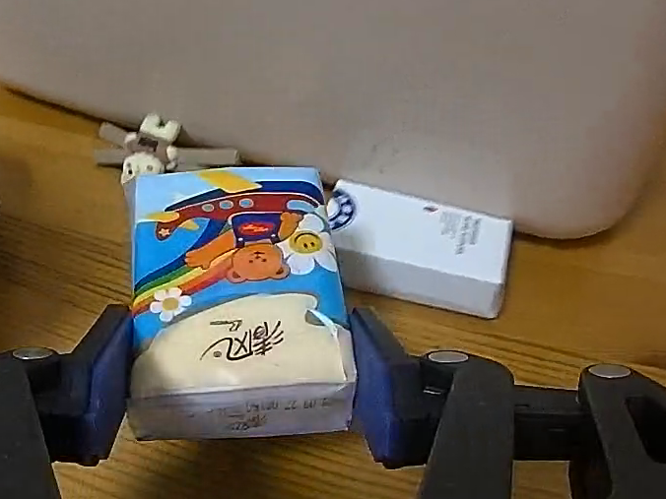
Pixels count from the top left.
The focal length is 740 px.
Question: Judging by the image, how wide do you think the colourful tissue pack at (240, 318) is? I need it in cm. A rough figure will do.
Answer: Approximately 4 cm

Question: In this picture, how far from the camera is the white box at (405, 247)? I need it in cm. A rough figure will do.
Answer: Approximately 22 cm

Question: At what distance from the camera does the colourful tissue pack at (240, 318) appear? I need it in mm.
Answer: Approximately 133 mm

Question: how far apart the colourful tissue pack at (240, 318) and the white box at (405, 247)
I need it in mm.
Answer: Approximately 97 mm

